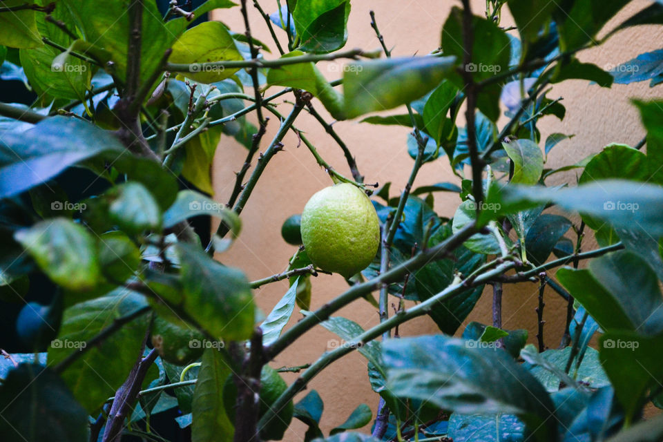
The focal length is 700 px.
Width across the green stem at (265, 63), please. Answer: Around 0.004 m across.
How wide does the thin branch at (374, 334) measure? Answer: Somewhere near 0.007 m.
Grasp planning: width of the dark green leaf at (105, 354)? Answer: About 0.055 m across.
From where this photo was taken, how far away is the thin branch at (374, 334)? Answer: It's 0.445 m away.
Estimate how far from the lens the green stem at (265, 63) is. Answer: 0.450 m or so.
